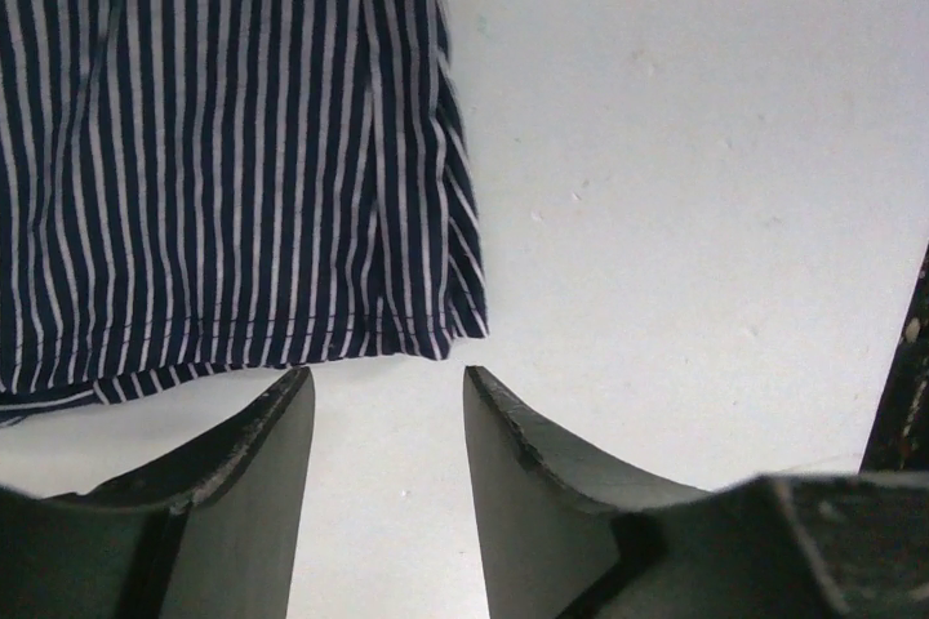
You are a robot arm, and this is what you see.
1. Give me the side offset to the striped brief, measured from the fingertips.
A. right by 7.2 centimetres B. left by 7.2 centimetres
B. left by 7.2 centimetres
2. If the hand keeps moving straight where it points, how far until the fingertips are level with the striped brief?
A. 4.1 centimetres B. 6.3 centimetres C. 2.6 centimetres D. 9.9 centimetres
B. 6.3 centimetres
